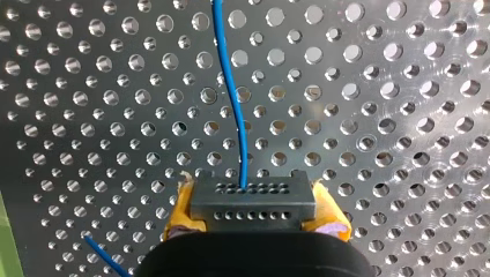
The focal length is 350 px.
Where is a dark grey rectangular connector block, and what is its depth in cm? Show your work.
Position in the image: (269, 207)
Endpoints: (191, 202), (313, 200)
Apparent span = √((313 − 191)² + (202 − 200)²) = 122 px
Actual span ≈ 4.2 cm
Depth = focal length × actual span ÷ apparent span = 350 × 4.2 ÷ 122 = 12.0 cm
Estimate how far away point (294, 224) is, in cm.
11.8
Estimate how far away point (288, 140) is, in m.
0.206
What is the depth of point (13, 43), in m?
0.207
